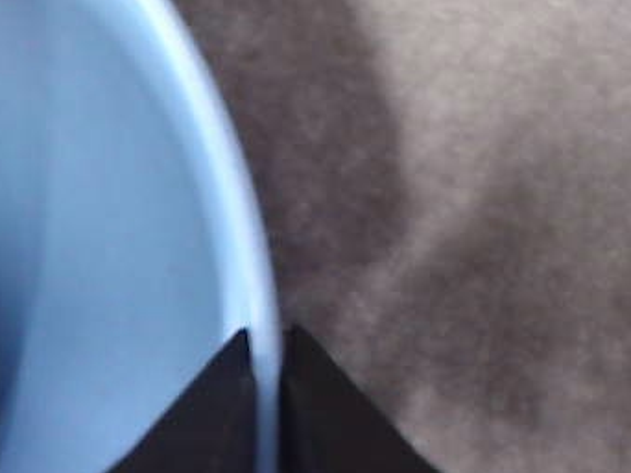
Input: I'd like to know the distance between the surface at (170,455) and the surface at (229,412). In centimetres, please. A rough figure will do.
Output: 1 centimetre
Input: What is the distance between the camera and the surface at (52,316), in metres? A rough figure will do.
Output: 0.15 metres
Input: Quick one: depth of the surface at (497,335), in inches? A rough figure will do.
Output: 5 inches
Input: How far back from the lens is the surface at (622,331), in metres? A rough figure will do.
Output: 0.12 metres
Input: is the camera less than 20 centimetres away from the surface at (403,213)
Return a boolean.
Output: True
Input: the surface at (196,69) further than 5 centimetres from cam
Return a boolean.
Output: True
